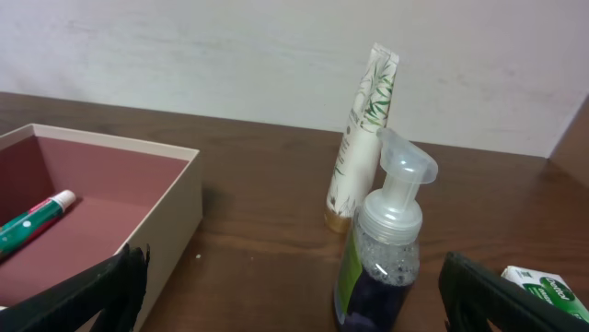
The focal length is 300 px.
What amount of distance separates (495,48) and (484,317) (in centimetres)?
59.3

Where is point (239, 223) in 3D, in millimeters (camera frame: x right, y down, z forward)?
(-62, 70, 354)

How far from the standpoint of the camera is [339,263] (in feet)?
1.039

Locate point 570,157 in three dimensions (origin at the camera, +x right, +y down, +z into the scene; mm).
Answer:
(542, -14, 576)

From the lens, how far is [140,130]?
0.527m

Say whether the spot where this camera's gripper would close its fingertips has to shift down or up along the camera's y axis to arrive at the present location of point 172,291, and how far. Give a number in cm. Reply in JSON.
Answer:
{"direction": "down", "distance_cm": 8.0}

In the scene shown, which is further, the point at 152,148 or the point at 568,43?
the point at 568,43

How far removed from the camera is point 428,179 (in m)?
0.178

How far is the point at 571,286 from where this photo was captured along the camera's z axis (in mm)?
324

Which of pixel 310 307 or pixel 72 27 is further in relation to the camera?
pixel 72 27

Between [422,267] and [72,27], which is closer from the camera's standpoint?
[422,267]

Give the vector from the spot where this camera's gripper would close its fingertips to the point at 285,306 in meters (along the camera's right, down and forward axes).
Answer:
(-0.005, 0.092, 0.173)

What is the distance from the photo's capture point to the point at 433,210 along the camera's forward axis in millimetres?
417

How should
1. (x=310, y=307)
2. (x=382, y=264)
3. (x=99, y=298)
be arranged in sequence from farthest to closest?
1. (x=310, y=307)
2. (x=382, y=264)
3. (x=99, y=298)

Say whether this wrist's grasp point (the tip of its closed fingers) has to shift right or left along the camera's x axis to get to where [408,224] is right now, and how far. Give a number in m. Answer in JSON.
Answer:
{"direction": "right", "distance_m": 0.073}

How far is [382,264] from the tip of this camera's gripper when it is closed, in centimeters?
11.5

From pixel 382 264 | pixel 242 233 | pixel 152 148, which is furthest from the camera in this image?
pixel 242 233

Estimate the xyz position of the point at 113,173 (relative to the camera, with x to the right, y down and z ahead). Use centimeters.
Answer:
(-20.1, 1.0, 33.5)

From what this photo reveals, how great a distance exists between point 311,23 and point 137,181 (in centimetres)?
37.4

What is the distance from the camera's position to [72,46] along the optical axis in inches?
21.45

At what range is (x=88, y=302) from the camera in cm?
7.1

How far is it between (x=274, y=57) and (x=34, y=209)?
40.9cm

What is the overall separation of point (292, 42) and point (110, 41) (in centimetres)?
33.0

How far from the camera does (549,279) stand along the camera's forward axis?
0.955 ft

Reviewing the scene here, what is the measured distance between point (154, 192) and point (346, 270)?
9.26 inches

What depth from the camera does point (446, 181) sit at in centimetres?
49.3

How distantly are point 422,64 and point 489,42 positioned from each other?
11.3cm
